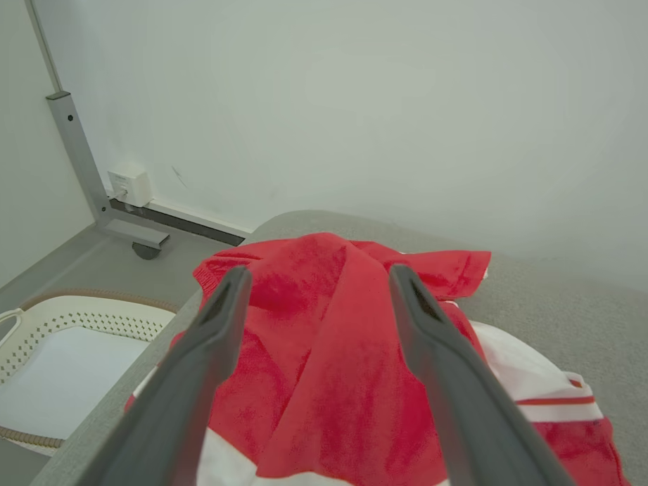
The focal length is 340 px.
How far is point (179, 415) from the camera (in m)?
0.06
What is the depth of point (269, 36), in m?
0.58
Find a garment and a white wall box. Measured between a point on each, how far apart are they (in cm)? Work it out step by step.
Garment: at (340, 345), depth ≈ 16.8 cm
White wall box: at (131, 183), depth ≈ 86.6 cm
Gap across the image ≈ 52.1 cm
Depth gap = 86.6 - 16.8 = 69.8 cm
Straight-line distance = √(gap across the image² + depth gap²) = √(52.1² + 69.8²) = 87.1 cm
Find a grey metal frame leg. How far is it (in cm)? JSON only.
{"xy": [79, 162], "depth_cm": 73.7}
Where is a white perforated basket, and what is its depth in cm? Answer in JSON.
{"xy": [51, 359], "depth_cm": 56.9}
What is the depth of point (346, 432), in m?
0.16
